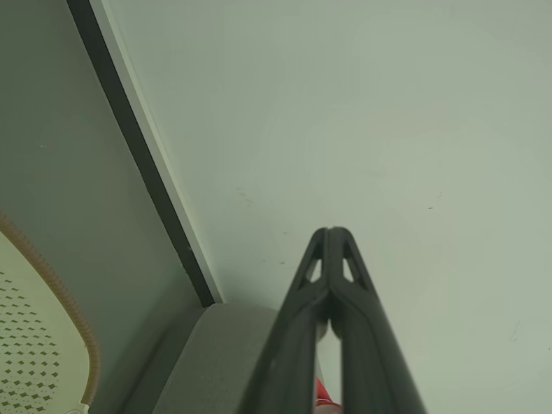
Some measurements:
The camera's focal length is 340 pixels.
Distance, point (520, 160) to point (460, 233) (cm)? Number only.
16.7
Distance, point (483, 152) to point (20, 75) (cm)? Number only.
74.2
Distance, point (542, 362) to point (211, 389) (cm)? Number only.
76.6
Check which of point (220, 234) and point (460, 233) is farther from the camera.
point (220, 234)
